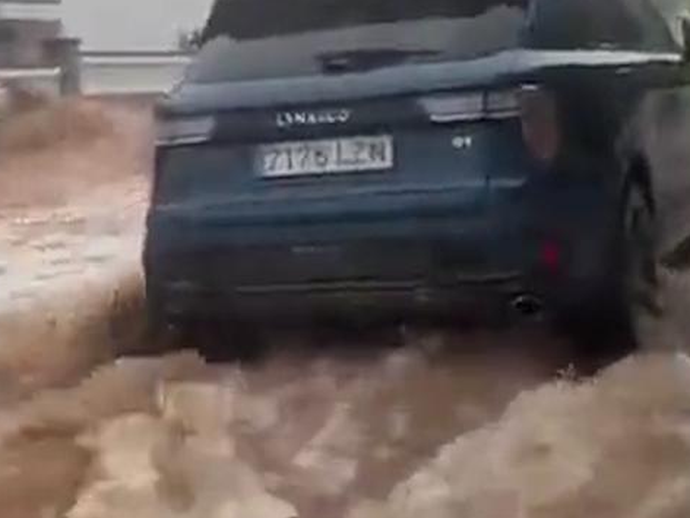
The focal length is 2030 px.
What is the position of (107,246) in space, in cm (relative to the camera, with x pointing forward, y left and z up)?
(1139, 134, 7)

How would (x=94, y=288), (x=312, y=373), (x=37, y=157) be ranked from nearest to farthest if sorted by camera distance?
(x=312, y=373) < (x=94, y=288) < (x=37, y=157)

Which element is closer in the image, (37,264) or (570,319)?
(570,319)

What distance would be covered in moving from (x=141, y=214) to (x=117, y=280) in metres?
3.75

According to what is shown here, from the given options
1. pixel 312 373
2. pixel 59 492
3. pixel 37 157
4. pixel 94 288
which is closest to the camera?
pixel 59 492

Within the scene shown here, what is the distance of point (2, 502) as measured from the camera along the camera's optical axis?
234 inches

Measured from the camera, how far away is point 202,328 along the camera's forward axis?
7407mm

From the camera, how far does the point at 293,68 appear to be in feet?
23.2

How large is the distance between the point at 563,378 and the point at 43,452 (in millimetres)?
1739

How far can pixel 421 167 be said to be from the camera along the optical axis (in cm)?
664

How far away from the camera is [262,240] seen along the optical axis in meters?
6.88

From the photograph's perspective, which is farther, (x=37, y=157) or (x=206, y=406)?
(x=37, y=157)

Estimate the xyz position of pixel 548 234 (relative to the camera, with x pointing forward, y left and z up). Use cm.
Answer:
(653, -65, 8)

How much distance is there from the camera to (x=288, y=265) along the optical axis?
22.5ft

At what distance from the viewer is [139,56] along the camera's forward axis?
25.4 m

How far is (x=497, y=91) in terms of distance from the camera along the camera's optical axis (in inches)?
259

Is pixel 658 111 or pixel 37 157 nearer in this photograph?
pixel 658 111

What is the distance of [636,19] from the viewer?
8.24 m

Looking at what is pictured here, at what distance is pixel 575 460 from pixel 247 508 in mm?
948

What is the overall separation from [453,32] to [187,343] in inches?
64.6

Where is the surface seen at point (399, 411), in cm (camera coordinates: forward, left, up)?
(664, -18, -50)

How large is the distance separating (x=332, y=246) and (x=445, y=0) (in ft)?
3.17

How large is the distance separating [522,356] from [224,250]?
111 centimetres
